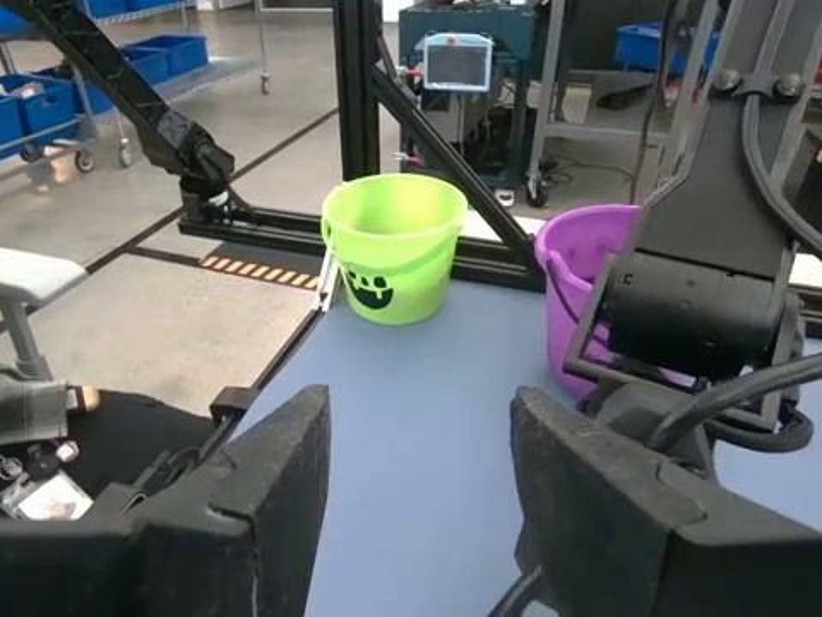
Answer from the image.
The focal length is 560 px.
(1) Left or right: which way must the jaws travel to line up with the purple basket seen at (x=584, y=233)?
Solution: Right
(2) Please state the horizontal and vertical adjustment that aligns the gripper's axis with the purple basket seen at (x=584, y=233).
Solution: 0.182 m right, 0.055 m down
